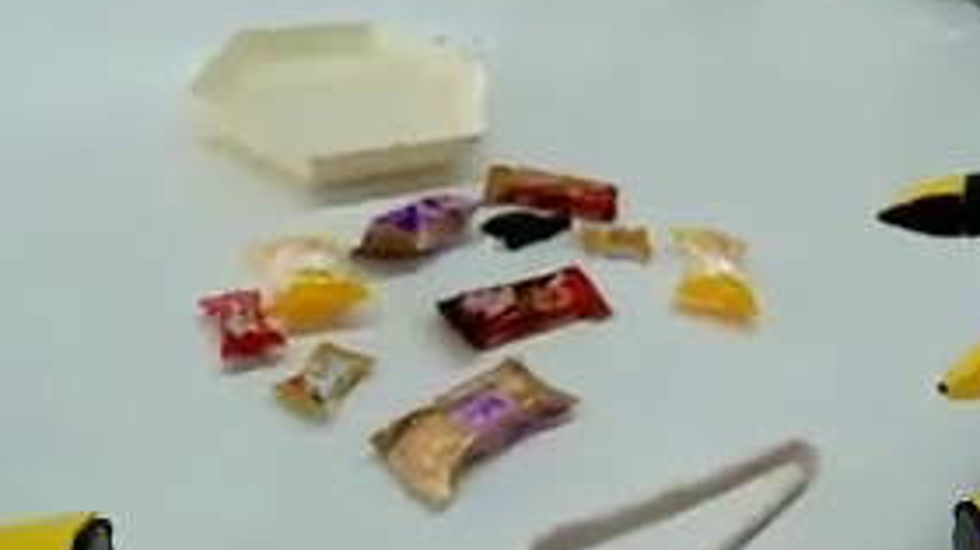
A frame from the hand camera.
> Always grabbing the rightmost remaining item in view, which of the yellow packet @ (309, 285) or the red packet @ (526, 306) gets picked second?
the yellow packet
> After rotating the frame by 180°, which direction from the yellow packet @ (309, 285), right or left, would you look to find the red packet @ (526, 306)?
left
